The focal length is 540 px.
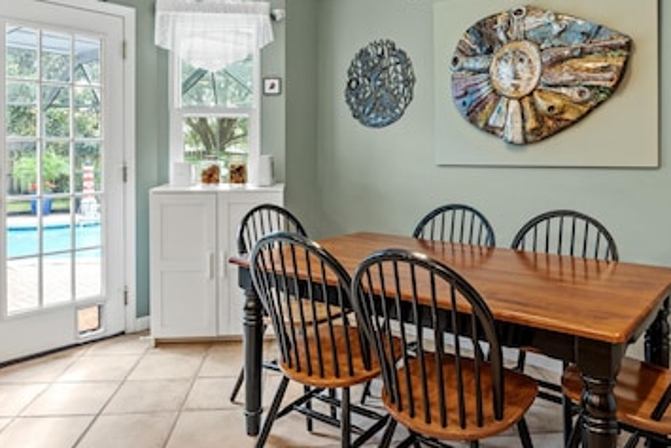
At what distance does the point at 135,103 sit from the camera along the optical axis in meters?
3.56

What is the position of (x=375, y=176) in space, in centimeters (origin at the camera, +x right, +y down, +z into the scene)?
(28, -34, 371)

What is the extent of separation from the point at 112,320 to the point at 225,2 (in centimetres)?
222

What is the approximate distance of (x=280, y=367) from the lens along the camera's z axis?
2.10 meters

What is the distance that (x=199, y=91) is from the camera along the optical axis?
3.72 m

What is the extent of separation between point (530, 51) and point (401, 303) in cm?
184

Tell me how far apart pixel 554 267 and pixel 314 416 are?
1118 mm

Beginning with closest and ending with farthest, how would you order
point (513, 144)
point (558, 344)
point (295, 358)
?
point (558, 344) → point (295, 358) → point (513, 144)

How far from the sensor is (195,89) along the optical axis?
372 centimetres

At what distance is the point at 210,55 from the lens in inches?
142

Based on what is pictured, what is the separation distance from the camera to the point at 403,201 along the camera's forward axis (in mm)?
3592

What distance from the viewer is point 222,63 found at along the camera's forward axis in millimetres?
3617

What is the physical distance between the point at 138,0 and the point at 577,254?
3138mm

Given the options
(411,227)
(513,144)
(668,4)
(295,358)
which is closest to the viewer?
(295,358)

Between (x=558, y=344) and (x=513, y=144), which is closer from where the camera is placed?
(x=558, y=344)

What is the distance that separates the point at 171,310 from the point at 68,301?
61 centimetres

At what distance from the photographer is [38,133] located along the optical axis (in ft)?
10.5

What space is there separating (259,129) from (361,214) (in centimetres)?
93

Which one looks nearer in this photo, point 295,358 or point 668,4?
point 295,358

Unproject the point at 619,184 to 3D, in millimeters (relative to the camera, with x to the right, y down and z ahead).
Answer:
(1450, -210, 2721)

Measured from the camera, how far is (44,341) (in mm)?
3366

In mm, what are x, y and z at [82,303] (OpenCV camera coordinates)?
(-1565, 471, 3499)

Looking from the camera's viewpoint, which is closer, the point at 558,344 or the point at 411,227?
the point at 558,344
